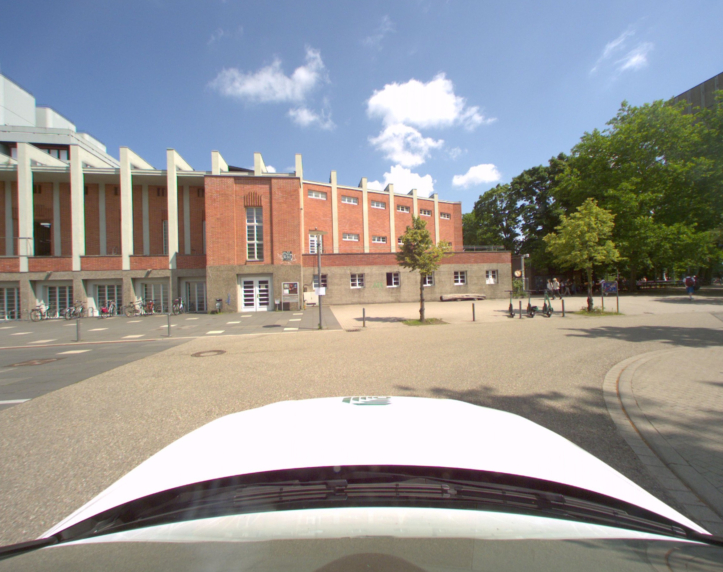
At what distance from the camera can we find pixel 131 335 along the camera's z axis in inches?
461

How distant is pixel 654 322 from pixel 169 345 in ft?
54.9

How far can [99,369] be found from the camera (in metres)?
6.30

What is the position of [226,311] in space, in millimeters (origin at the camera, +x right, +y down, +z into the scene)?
(-8799, 1595, 19608)

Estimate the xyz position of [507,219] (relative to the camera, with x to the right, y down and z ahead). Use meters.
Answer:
(20.10, -9.02, 41.09)

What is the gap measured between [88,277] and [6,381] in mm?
18937

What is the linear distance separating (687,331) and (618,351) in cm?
462

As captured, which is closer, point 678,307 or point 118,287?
point 678,307

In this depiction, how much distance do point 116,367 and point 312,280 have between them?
17.2 meters

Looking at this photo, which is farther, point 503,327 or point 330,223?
point 330,223

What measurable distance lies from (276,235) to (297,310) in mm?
5227

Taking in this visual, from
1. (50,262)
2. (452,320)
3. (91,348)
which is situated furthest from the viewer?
(50,262)

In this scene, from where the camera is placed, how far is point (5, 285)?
65.1ft

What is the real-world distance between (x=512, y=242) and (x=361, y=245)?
76.9 ft

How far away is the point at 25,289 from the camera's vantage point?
19.6m

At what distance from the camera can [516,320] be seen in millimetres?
12895

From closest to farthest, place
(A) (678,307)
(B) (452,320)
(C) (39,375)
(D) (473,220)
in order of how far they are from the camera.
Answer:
(C) (39,375)
(B) (452,320)
(A) (678,307)
(D) (473,220)

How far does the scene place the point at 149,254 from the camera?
75.7 feet

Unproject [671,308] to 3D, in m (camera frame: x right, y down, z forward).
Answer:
(16.56, 1.18, 15.91)

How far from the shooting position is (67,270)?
789 inches

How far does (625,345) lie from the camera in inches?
270

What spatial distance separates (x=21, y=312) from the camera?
19469 mm

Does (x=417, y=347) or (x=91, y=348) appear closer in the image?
(x=417, y=347)
